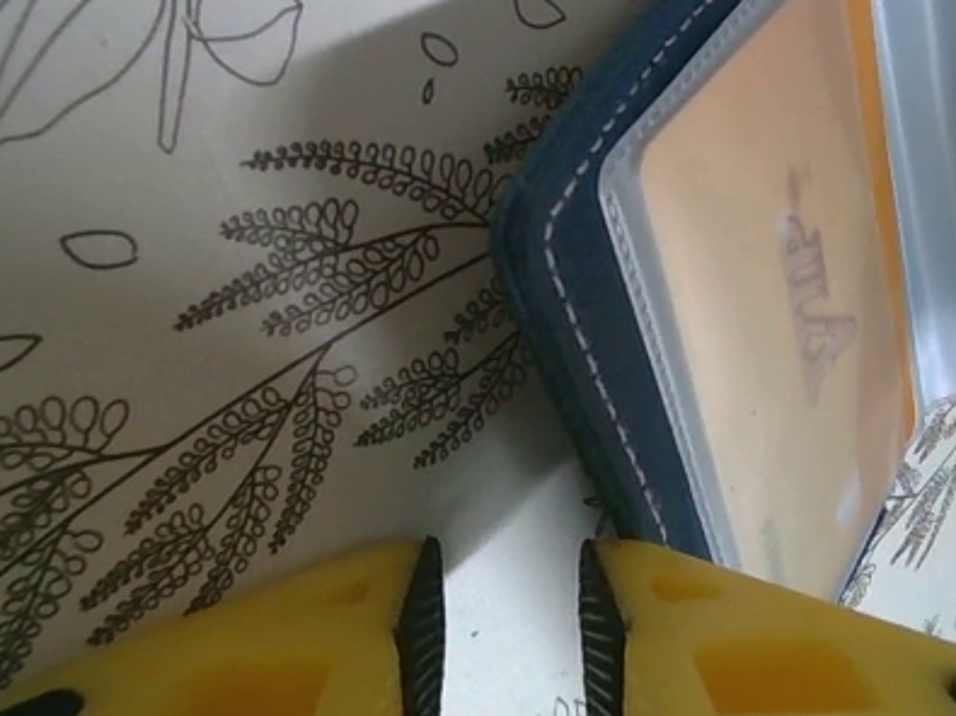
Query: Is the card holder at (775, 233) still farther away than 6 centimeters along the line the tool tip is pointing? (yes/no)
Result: No
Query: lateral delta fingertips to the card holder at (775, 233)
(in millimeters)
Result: 30 millimeters to the right to line up with the card holder at (775, 233).
